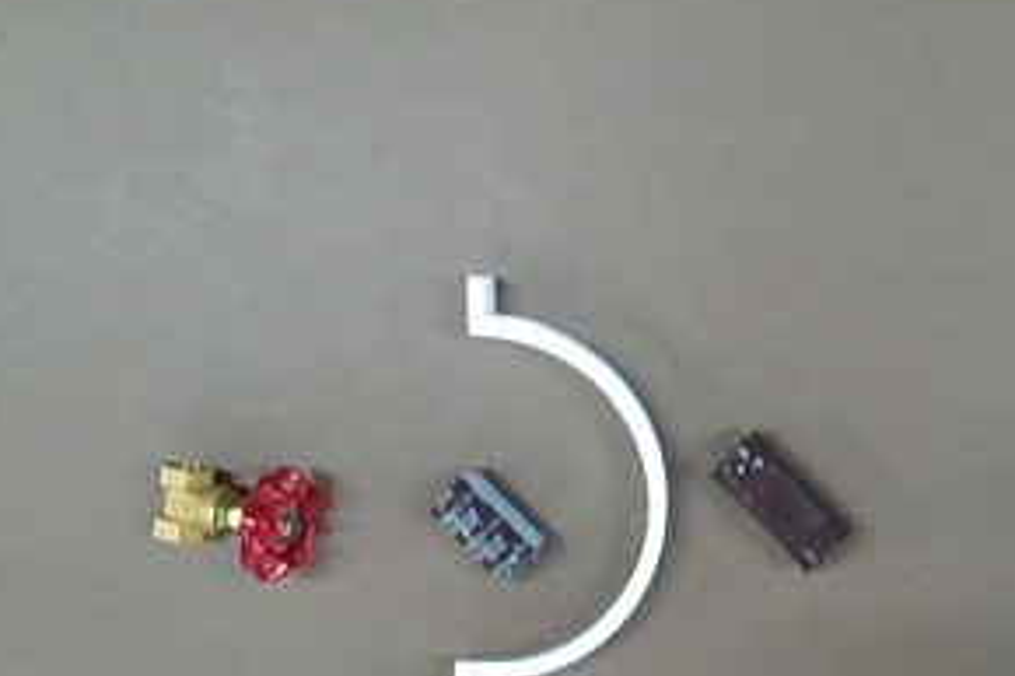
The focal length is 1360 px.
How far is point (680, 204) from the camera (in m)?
0.604
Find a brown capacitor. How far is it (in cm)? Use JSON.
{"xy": [778, 502], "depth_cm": 59.3}
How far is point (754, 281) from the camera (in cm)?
60.5
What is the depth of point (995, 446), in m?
0.602
